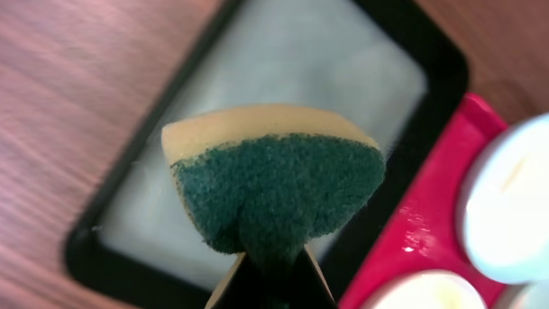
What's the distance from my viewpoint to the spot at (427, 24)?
21.2cm
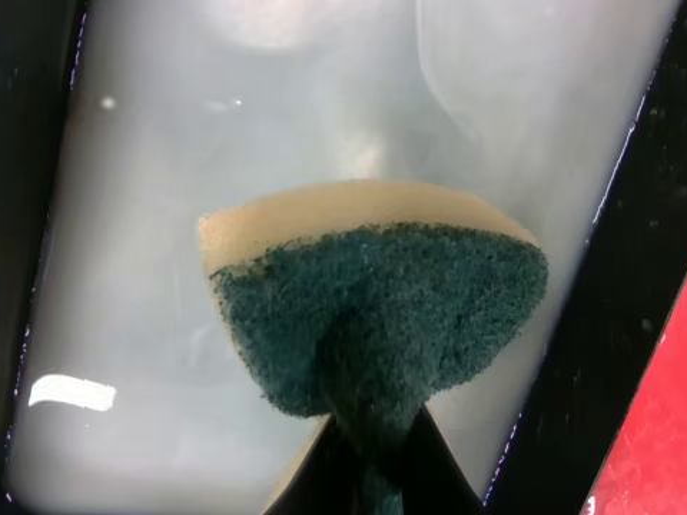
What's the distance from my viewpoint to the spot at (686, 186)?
13.3cm
